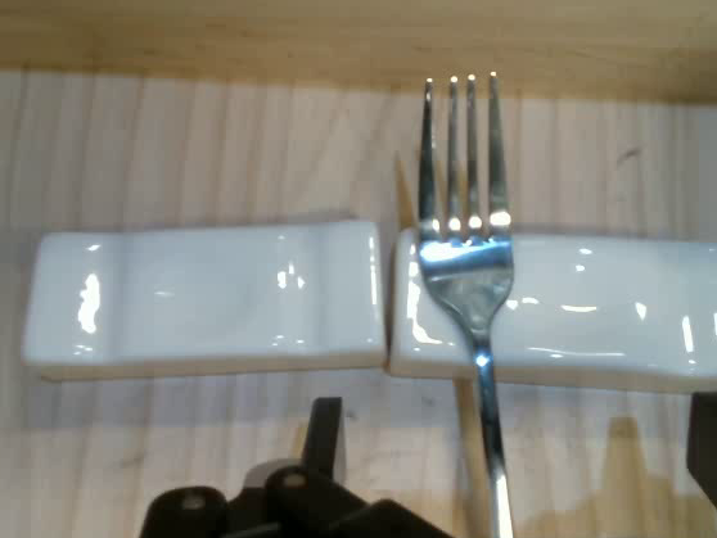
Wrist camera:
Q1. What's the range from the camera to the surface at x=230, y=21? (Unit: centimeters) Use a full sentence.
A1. The surface at x=230, y=21 appears at a camera distance of 23.3 centimeters.

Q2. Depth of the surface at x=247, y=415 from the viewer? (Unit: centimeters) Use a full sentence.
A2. The surface at x=247, y=415 sits 23.7 centimeters from the camera.

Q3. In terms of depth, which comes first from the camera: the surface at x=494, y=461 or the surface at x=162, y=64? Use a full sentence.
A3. Looking at the surface at x=494, y=461 and the surface at x=162, y=64, the camera sits closer to the surface at x=494, y=461.

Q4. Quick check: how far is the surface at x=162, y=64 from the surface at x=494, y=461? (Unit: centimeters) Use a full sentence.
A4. The surface at x=494, y=461 lies at a distance from the surface at x=162, y=64 of about 16.5 centimeters.

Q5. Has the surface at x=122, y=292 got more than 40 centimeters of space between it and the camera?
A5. no

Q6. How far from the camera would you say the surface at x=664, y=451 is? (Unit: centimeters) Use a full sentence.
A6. The picture puts the surface at x=664, y=451 at a depth of 22.8 centimeters.

